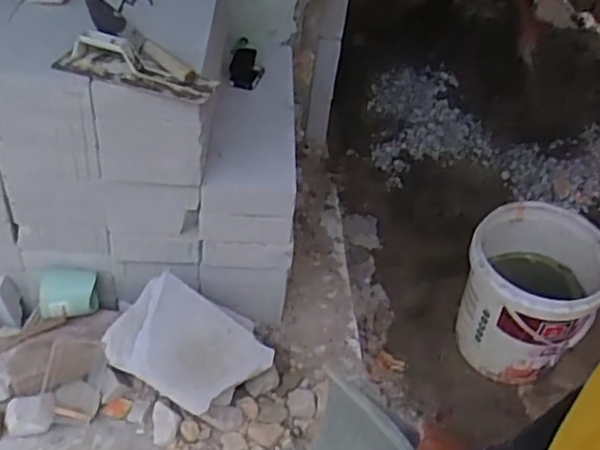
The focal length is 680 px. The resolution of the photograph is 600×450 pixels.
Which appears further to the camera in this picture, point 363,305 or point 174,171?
point 363,305

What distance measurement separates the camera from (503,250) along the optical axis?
1775mm

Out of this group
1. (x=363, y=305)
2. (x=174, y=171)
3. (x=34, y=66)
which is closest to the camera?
(x=34, y=66)

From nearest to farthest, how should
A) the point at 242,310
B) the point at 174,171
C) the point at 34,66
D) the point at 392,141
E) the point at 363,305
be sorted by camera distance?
the point at 34,66 < the point at 174,171 < the point at 242,310 < the point at 363,305 < the point at 392,141

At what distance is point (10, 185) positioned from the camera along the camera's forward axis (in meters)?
1.396

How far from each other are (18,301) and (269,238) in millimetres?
617

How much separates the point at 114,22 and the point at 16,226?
1.638 ft

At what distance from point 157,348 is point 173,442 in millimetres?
217

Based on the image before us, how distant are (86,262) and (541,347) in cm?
109.5

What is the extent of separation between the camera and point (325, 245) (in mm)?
2043

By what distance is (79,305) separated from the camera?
5.094 ft

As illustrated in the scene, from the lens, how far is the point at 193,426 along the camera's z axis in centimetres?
147.6

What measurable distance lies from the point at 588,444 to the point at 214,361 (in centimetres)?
124.4

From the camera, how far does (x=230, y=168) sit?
60.60 inches

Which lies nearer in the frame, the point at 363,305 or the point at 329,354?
the point at 329,354

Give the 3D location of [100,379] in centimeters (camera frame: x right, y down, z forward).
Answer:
(-43.6, 33.7, 150.0)

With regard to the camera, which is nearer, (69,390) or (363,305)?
(69,390)

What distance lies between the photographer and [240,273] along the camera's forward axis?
159.7 centimetres

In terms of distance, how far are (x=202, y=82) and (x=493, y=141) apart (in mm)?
1576

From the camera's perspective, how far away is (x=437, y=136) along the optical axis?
8.190 feet

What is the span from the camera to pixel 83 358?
1474 millimetres

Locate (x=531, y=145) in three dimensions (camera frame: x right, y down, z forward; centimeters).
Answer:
(87.3, -30.1, 258.7)

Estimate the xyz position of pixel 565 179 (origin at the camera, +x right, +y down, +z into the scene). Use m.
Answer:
(0.949, -0.163, 2.453)
